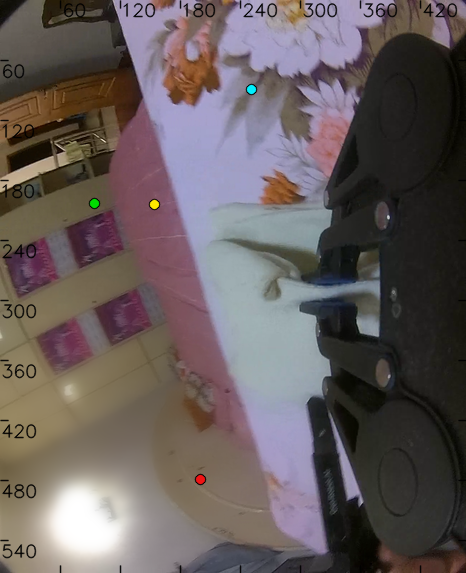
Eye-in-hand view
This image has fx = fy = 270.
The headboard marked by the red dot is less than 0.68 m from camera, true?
no
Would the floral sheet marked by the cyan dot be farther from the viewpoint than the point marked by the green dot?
no
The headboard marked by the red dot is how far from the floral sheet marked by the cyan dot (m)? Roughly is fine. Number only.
1.7
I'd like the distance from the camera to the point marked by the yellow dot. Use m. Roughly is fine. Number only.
1.1
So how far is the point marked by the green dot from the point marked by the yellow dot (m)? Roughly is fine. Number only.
1.2
